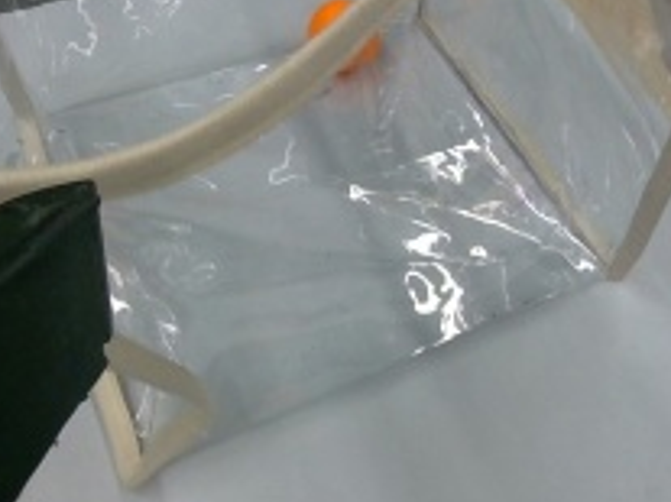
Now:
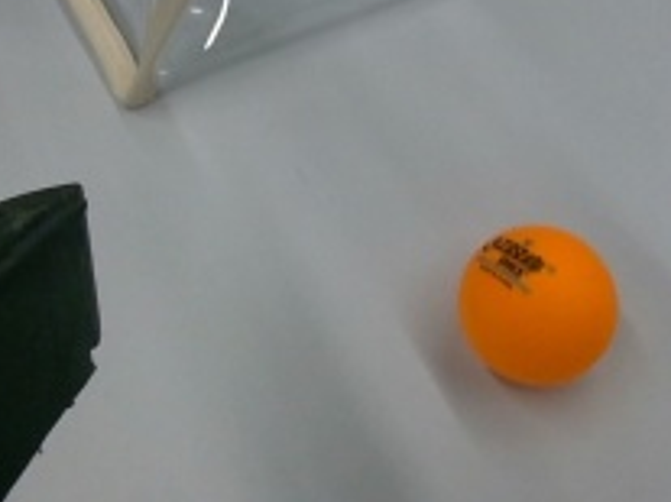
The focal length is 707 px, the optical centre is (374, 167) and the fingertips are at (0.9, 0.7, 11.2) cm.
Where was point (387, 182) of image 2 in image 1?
out of view
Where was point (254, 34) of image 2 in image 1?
[240, 413]
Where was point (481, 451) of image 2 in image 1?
out of view
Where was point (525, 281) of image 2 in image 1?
out of view
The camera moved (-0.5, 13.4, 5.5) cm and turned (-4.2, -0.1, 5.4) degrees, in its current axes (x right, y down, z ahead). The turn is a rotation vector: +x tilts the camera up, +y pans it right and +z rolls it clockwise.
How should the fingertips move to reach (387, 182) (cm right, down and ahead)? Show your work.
Match in image 1: out of view, so can't triangulate
Estimated depth ≈ 21.9 cm
Right of the camera = (x - centre x) × depth / focal length = (387 - 374) × 21.9 / 707 = 0.4 cm
Down from the camera = (y - centre y) × depth / focal length = (182 - 167) × 21.9 / 707 = 0.5 cm
From the fingertips = (right, down, depth) - fingertips = (0.4, 0.5, 21.9) - (0.9, 0.7, 11.2) = (-0.5, -0.2, 10.7) cm
If I closed now, would that point be between the fingertips? no
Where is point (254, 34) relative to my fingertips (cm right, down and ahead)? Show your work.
Match in image 1: (240, 413)
Lens distortion: small
With the camera's turn undone = (240, 413) rotated by (4.2, 0.1, -5.4) degrees = (265, 367)
Disparity in y = 367 - 34 = 333 px
Pixels from centre = 367 - 167 = 200 px
Depth = (focal length × move down - pixels from centre × move ahead) / disparity = (707 × 13.4 - 200 × 5.5) / 333 = (9473.8 - 1100) / 333 = 8373.8 / 333 = 25.1 cm
Right of the camera = (x - centre x) × depth / focal length = (254 - 374) × 25.1 / 707 = -4.3 cm
Down from the camera = (y - centre y) × depth / focal length = (34 - 167) × 25.1 / 707 = -4.7 cm
From the fingertips = (right, down, depth) - fingertips = (-4.3, -4.7, 25.1) - (0.9, 0.7, 11.2) = (-5.2, -5.4, 13.9) cm
If I closed now, would that point be between the fingertips? no
